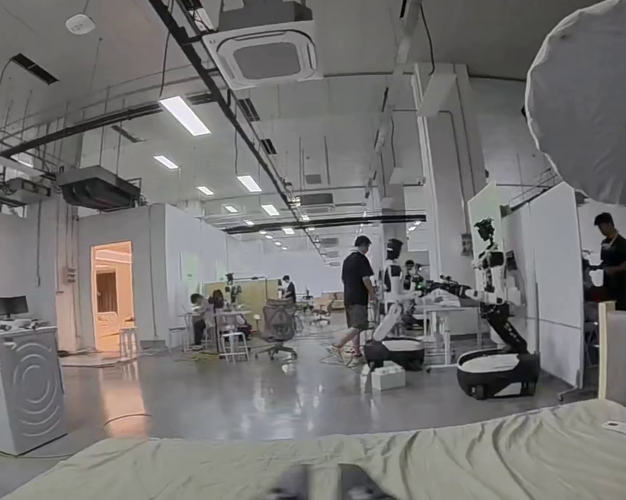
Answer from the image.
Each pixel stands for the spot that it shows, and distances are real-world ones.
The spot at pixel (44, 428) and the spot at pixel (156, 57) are 5.863 meters apart.
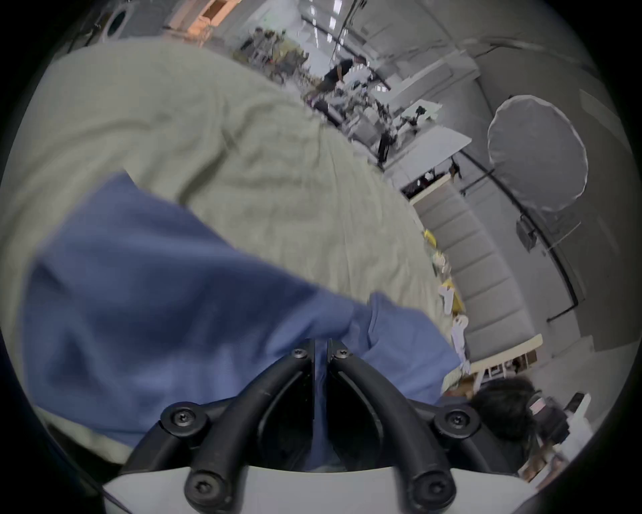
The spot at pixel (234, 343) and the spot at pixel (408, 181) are 3.154 meters apart.
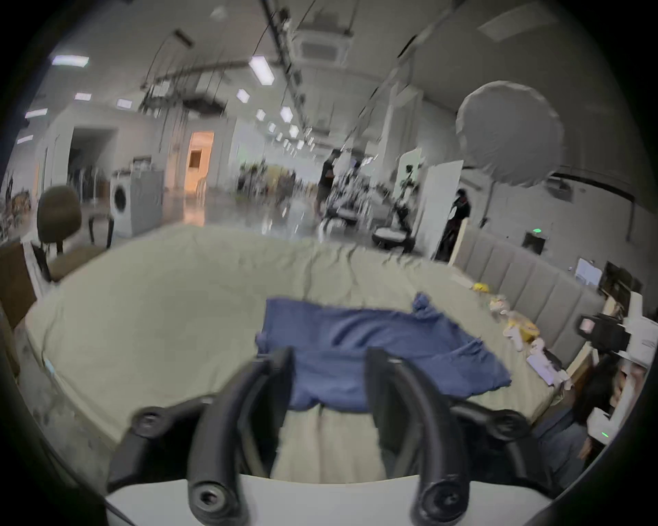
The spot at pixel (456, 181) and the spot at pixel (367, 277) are 2.688 meters apart.
